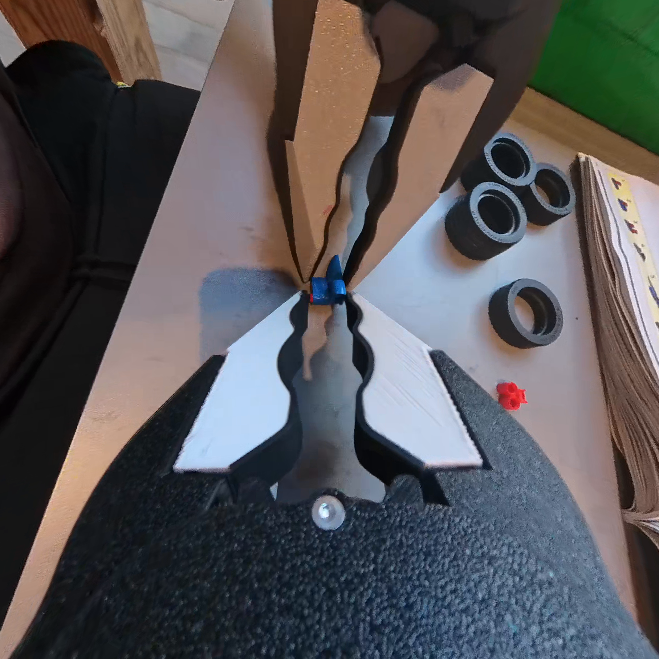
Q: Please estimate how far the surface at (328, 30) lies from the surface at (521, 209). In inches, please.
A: ~5.9 inches.
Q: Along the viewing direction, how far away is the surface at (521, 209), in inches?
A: ~7.1 inches.
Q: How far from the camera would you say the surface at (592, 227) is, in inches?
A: ~8.4 inches.
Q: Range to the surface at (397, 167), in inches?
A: ~4.6 inches.
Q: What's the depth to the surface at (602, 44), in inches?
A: ~8.1 inches.
